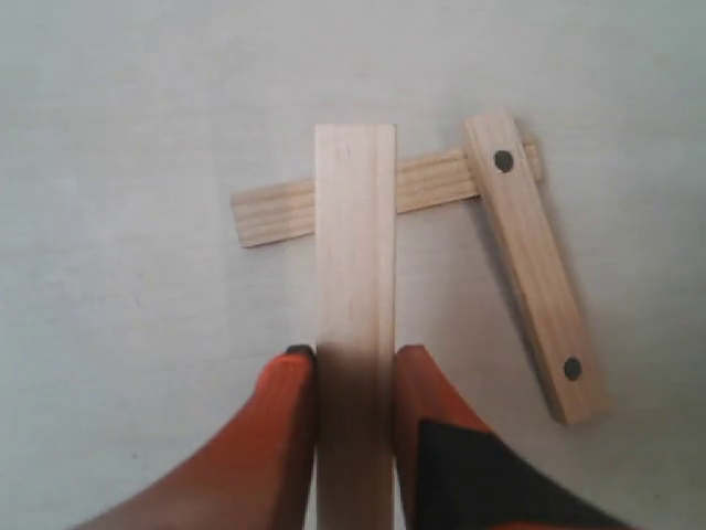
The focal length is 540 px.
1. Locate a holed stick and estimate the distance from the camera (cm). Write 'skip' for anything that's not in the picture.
(536,265), 18.1cm
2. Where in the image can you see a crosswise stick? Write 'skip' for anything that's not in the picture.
(277,211)
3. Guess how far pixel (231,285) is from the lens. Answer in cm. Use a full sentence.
The distance from the camera to pixel (231,285) is 17.0cm.
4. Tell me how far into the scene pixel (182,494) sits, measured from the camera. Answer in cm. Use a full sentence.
From the lens, pixel (182,494) is about 6.2cm away.
